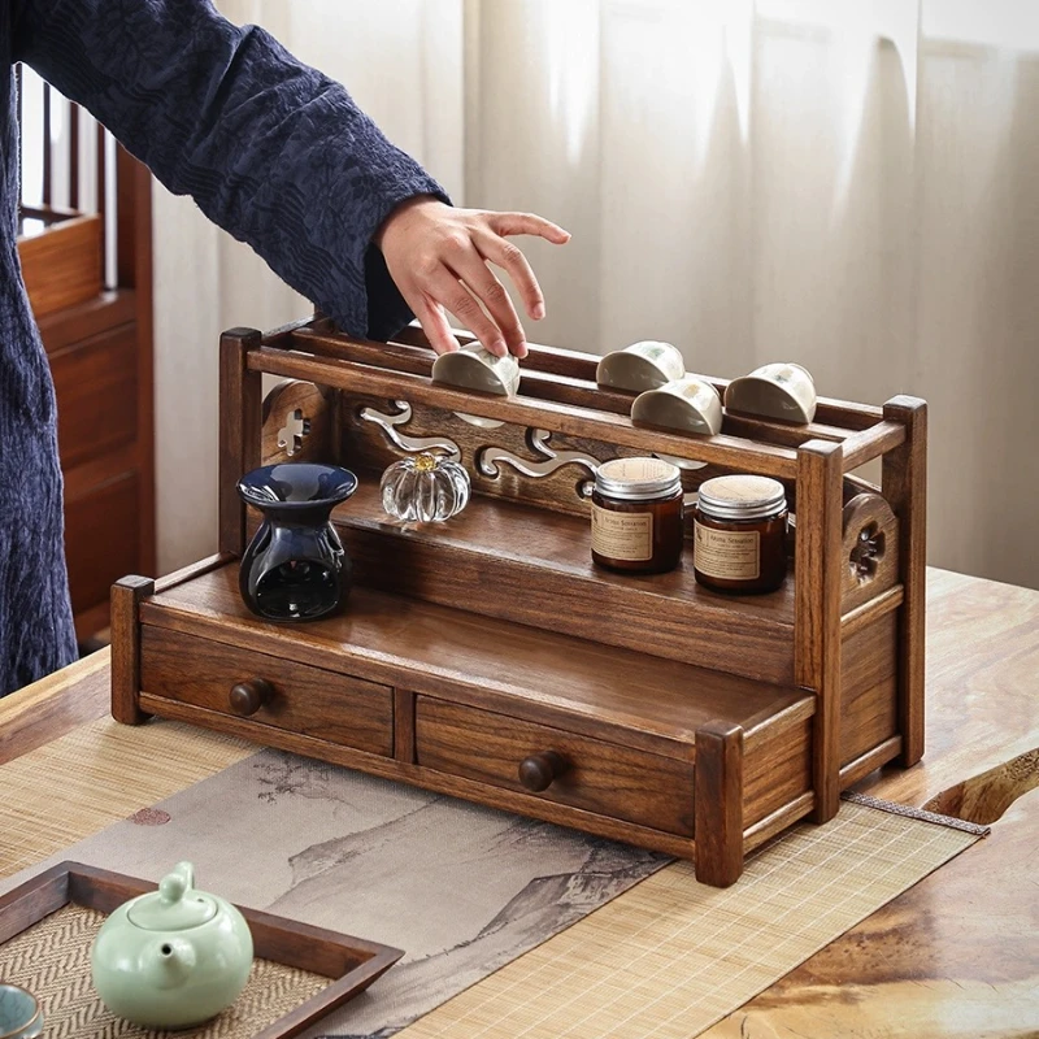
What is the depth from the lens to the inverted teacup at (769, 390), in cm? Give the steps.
Edge pixels: (724, 391), (816, 406)
True size parallel to the image plane ≈ 6.7 cm
Apparent size = sqrt((816 - 724)^2 + (406 - 391)^2) = 93 px
Focal length ≈ 3760 px
Depth = focal length * true size / apparent size = 3760 * 6.7 / 93 = 270.9 cm
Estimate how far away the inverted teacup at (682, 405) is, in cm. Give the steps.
Edge pixels: (633, 401), (723, 415)
True size parallel to the image plane ≈ 6.4 cm
Apparent size = sqrt((723 - 633)^2 + (415 - 401)^2) = 91 px
Depth = focal length * true size / apparent size = 3760 * 6.4 / 91 = 264.4 cm
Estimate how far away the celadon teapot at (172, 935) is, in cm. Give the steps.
Edge pixels: (104, 1005), (239, 910)
True size parallel to the image plane ≈ 10.5 cm
Apparent size = sqrt((239 - 104)^2 + (1005 - 910)^2) = 165 px
Depth = focal length * true size / apparent size = 3760 * 10.5 / 165 = 239.3 cm
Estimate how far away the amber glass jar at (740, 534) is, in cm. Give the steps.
Edge pixels: (740, 474), (740, 594)
True size parallel to the image plane ≈ 8.6 cm
Apparent size = 594 - 474 = 120 px
Depth = focal length * true size / apparent size = 3760 * 8.6 / 120 = 269.5 cm
